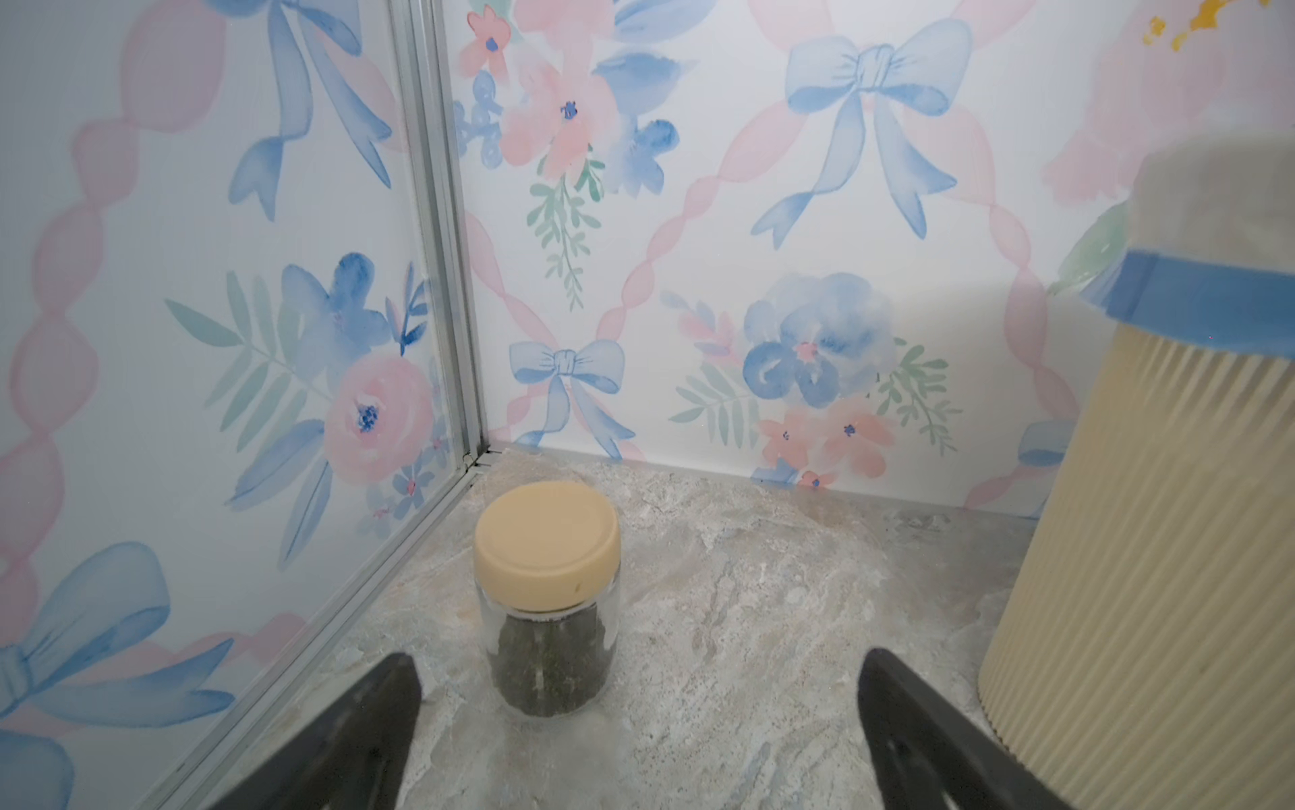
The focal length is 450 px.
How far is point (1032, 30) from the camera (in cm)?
35.4
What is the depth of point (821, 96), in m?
0.394
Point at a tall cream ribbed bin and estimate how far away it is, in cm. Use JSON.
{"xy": [1140, 667], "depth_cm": 19.8}
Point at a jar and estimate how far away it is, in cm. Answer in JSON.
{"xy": [546, 549], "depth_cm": 23.9}
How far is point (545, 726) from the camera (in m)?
0.272
